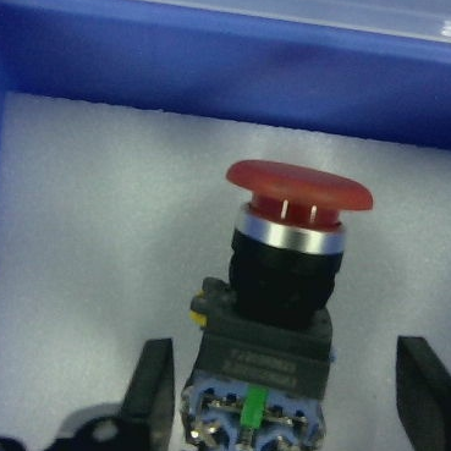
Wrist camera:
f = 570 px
| Camera frame vertical offset sign from the gripper axis for the red-capped button | Up. |
